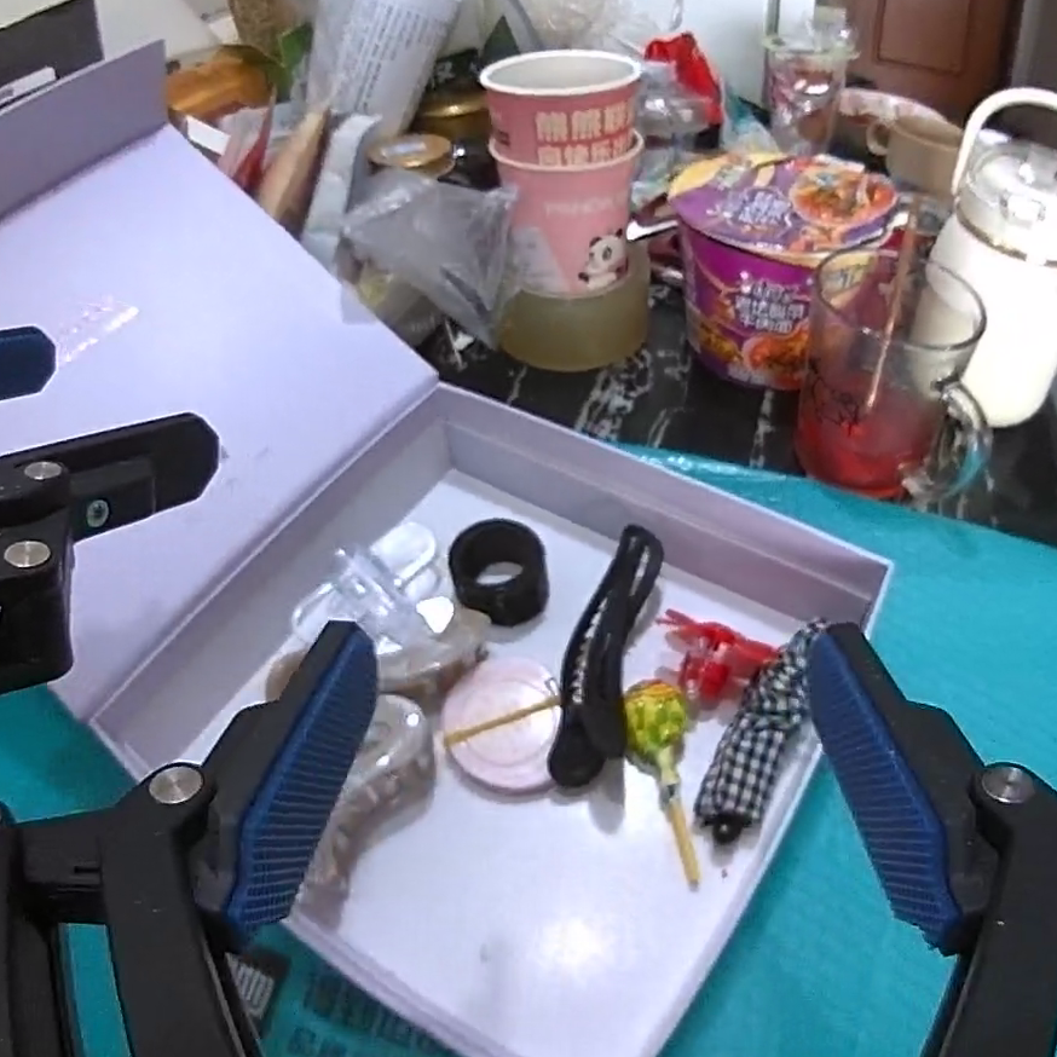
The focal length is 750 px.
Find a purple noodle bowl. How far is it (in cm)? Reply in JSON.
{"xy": [779, 249], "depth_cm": 36.8}
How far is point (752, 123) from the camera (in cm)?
69.7
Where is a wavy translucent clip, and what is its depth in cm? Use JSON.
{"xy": [380, 769], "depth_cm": 23.0}
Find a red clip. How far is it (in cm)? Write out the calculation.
Location: (712, 648)
Opposite edges: (693, 700), (725, 625)
Apparent size = √((725 − 693)² + (700 − 625)²) = 82 px
Actual size ≈ 3.1 cm
Distance from the camera = focal length × actual size / apparent size = 750 × 3.1 / 82 = 28.4 cm
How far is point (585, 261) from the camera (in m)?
0.425
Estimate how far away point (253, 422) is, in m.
0.295
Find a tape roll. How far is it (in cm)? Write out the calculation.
Location: (579, 322)
Opposite edges: (503, 352), (648, 298)
Apparent size = √((648 − 503)² + (352 − 298)²) = 155 px
Actual size ≈ 9.7 cm
Distance from the camera = focal length × actual size / apparent size = 750 × 9.7 / 155 = 46.9 cm
